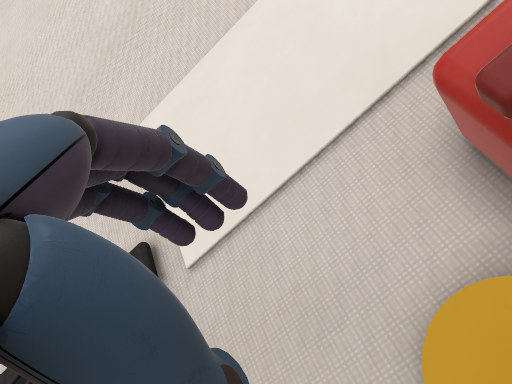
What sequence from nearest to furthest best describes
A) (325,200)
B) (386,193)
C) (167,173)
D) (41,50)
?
(167,173) → (386,193) → (325,200) → (41,50)

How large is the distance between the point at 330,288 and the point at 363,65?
23.4 centimetres

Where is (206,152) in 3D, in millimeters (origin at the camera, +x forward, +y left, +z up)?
(569, 64, 51)

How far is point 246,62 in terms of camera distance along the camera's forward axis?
1.951 feet

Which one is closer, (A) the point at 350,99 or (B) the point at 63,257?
(B) the point at 63,257

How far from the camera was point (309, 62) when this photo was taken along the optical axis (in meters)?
0.52

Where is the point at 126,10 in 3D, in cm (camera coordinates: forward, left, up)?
(94.9, 27.7, 38.9)

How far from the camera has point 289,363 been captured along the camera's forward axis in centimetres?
38.5

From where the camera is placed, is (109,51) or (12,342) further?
(109,51)

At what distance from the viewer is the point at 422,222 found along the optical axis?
1.190ft

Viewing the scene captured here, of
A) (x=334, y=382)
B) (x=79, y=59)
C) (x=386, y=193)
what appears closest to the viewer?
(x=334, y=382)

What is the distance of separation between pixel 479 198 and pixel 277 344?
210 mm

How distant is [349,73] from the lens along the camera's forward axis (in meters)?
0.47

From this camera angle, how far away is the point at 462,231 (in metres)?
0.34

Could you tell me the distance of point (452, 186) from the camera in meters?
0.36

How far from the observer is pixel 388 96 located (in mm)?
435

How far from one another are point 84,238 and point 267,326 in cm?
35.0

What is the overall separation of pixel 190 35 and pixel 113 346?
0.71 meters

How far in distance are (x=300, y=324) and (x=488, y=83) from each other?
25.6 centimetres

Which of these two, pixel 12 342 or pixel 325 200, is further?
pixel 325 200

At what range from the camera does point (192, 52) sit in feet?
2.31

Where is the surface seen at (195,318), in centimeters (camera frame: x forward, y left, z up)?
(47.2, 6.4, -13.5)
